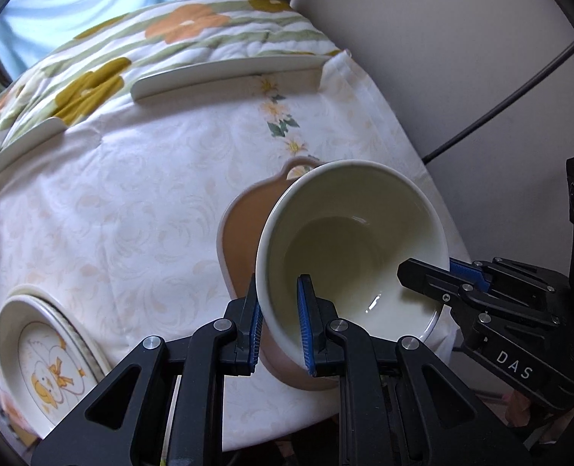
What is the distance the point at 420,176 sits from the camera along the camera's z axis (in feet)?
0.669

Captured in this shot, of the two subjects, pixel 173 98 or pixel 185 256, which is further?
pixel 173 98

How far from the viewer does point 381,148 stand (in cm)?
23.1

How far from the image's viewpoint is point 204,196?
0.199 m

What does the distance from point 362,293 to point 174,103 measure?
265 millimetres

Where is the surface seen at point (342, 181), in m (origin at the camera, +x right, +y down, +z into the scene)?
(0.031, -0.028, 0.125)

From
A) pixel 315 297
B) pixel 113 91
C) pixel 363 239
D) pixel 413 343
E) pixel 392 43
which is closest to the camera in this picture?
pixel 413 343

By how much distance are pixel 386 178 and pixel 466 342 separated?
9.5 cm

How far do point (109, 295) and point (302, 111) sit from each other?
11.11 inches

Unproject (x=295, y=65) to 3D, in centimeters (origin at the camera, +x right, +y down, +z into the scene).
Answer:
(1.3, -21.4, 24.4)

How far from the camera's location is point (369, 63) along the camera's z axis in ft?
2.068

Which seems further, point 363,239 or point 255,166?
point 255,166

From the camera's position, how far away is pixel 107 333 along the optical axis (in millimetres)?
145

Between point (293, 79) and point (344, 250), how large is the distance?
0.767 ft

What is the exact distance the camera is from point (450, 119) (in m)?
0.478

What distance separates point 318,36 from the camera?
0.585m

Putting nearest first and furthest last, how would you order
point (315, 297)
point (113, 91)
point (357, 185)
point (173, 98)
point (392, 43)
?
point (315, 297), point (357, 185), point (173, 98), point (113, 91), point (392, 43)

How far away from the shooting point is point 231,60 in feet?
0.685

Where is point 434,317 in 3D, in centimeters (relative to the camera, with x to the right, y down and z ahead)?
(8.8, 5.1, 11.3)

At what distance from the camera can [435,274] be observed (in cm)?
11.1

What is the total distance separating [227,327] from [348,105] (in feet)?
0.886

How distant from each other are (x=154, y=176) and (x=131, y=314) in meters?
0.128
